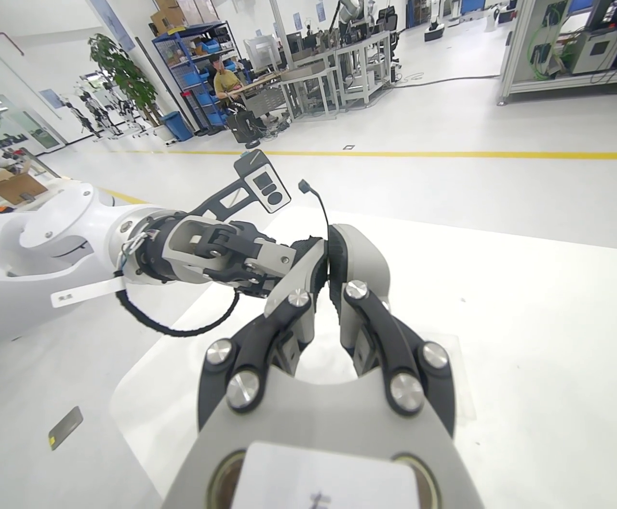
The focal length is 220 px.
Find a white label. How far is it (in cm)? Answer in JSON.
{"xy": [277, 476], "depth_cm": 4.4}
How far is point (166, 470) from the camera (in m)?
0.288
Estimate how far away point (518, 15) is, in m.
1.972
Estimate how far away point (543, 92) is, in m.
2.318
